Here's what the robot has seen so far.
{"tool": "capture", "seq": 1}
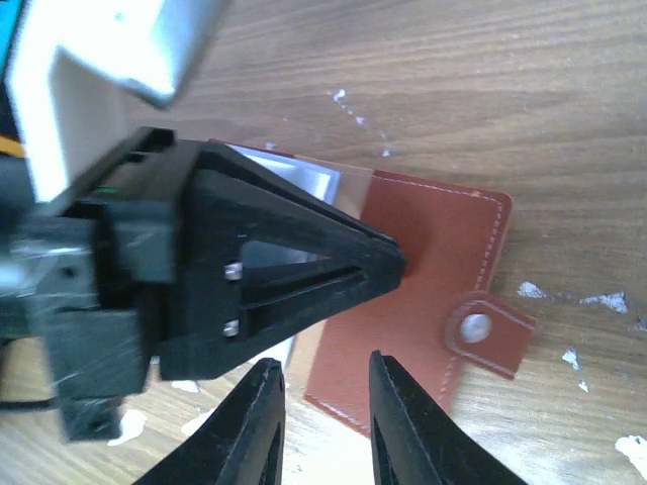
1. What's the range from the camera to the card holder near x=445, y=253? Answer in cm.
Roughly 15.1 cm
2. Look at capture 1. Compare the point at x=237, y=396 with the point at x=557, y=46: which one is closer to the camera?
The point at x=237, y=396
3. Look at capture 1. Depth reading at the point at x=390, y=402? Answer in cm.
Roughly 7.4 cm
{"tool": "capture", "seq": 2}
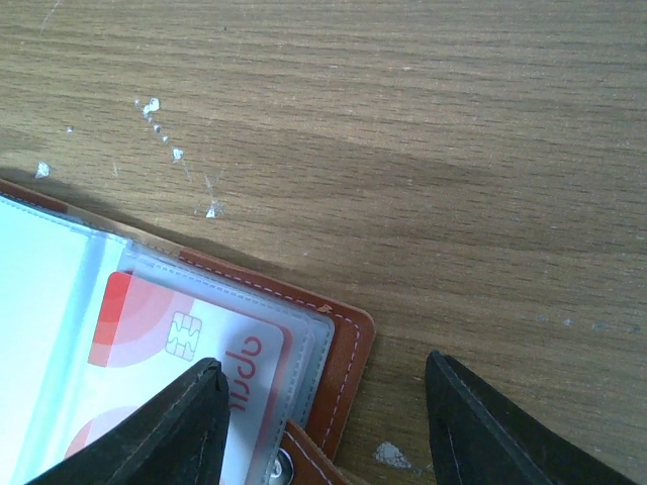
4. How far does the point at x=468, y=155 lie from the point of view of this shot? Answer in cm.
Roughly 9.8 cm
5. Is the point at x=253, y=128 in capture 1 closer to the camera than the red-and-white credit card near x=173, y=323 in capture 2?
No
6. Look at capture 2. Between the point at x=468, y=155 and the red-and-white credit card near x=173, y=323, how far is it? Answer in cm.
Roughly 8.7 cm
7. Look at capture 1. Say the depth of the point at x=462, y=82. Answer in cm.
Roughly 16.3 cm
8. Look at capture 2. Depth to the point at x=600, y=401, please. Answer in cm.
Roughly 8.9 cm
